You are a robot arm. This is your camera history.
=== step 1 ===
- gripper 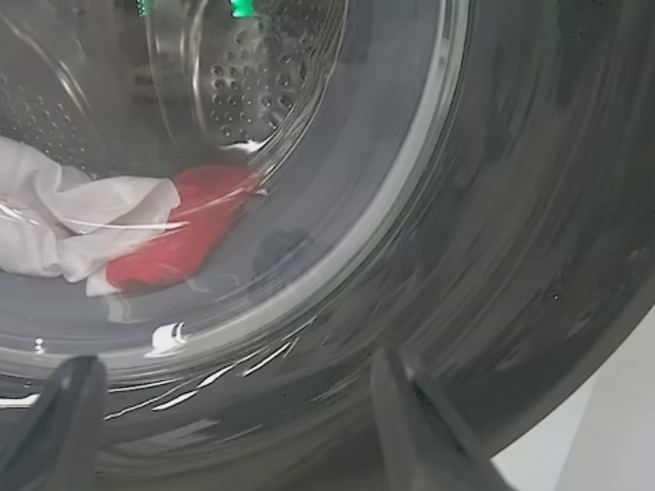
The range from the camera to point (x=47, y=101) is 32.8 cm.
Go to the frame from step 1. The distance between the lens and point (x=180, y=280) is 33.7 cm.
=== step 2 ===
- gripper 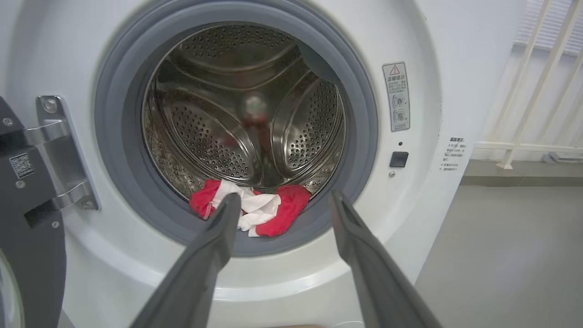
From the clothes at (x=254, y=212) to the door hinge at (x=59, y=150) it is 25.2 cm.
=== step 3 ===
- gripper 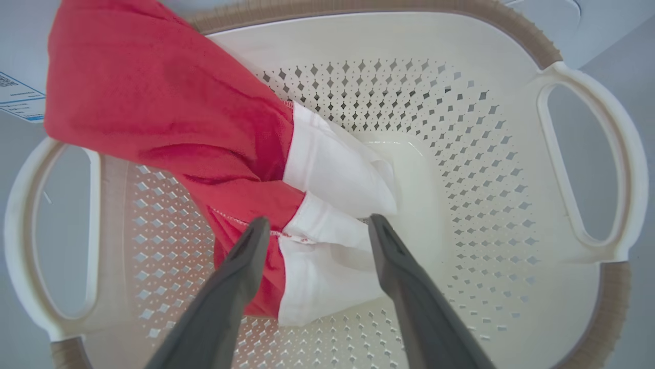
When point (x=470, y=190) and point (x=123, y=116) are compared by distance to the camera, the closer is point (x=123, y=116).
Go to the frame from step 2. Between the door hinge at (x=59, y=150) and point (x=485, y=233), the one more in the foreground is the door hinge at (x=59, y=150).
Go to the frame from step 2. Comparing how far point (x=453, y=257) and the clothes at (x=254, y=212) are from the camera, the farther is point (x=453, y=257).
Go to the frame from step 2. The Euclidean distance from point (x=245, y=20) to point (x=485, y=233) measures 108.8 cm.
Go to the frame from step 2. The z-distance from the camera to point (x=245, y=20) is 20.1 cm.
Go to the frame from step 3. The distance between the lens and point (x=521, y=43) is 14.1 cm.
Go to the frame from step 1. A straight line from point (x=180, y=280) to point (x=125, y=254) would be 3.7 cm long.
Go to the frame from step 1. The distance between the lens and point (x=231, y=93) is 33.4 cm.
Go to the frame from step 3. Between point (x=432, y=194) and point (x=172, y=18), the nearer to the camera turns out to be point (x=172, y=18).
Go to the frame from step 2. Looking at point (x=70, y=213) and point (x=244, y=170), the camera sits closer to point (x=70, y=213).
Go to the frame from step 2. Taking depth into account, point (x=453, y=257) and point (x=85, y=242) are 94.2 cm apart.
